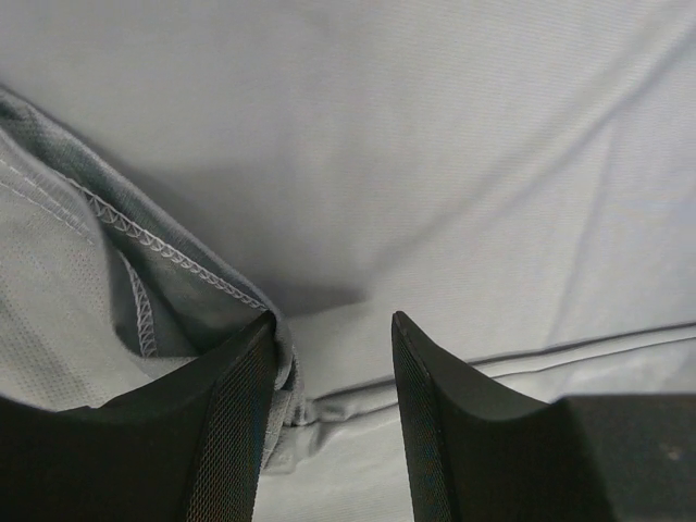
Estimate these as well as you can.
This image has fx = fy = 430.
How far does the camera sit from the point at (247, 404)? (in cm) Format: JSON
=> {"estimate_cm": 10.6}
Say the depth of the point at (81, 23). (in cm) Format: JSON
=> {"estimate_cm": 10.4}
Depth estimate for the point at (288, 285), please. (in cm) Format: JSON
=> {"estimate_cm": 15.1}
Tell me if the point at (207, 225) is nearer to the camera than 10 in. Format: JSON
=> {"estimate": true}
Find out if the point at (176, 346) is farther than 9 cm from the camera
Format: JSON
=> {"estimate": true}
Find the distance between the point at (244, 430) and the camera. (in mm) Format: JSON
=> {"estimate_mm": 103}
